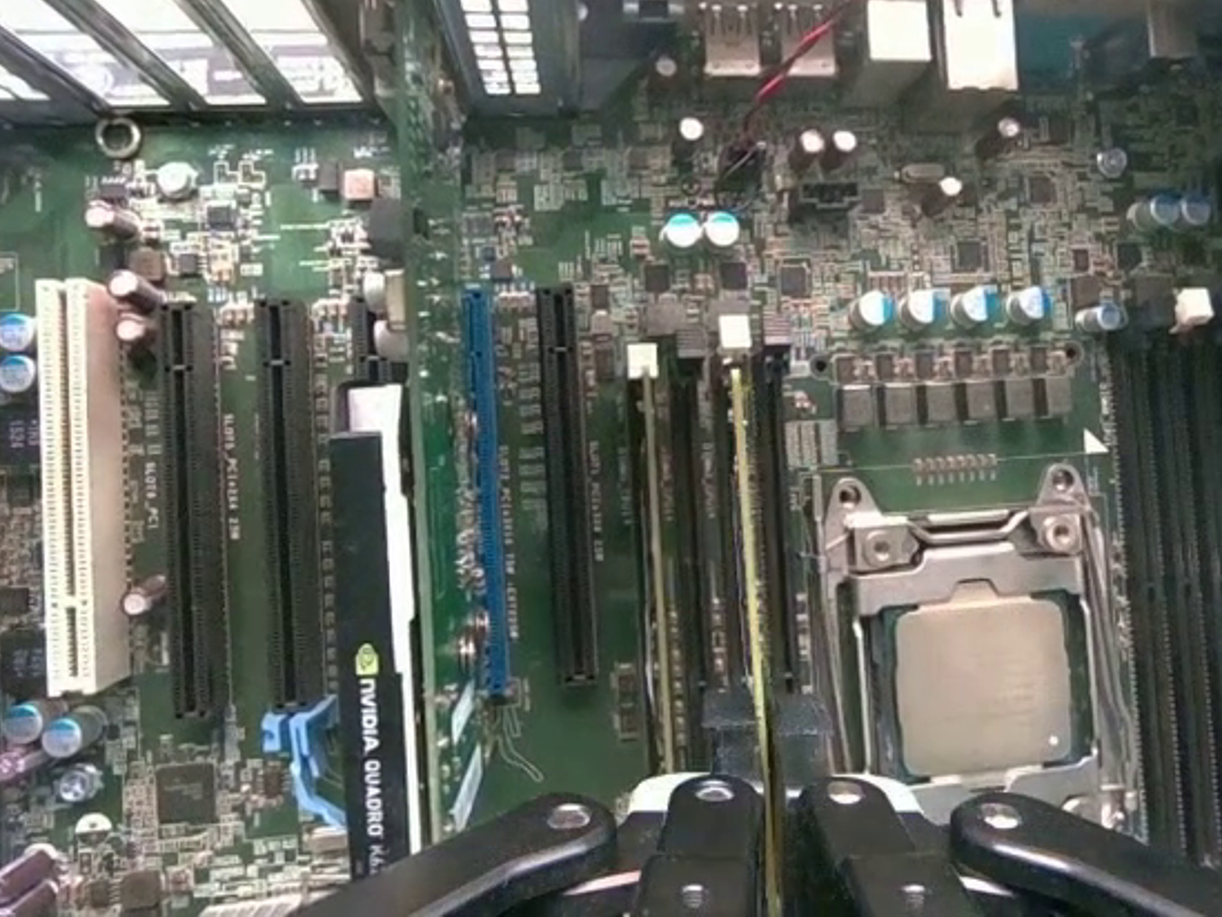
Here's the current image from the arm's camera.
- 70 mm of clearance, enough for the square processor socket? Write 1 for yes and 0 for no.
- 1
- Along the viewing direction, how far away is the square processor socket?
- 211 mm
